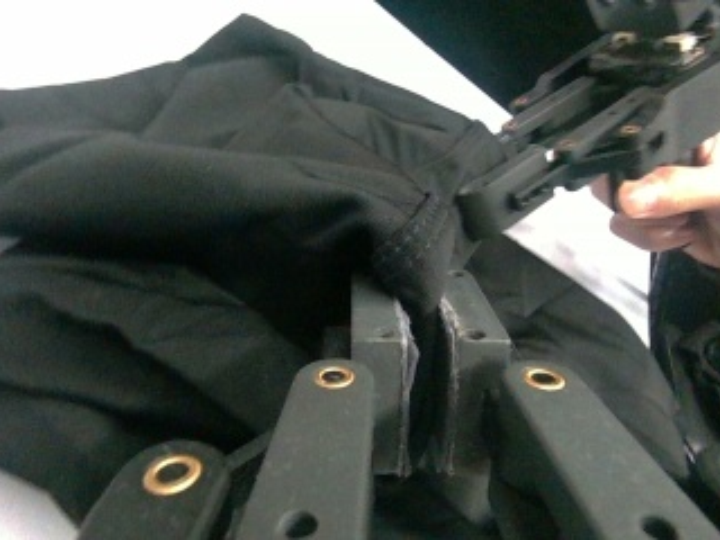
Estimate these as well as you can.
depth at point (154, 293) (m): 0.120
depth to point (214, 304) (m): 0.125
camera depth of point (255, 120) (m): 0.170
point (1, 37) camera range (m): 0.170
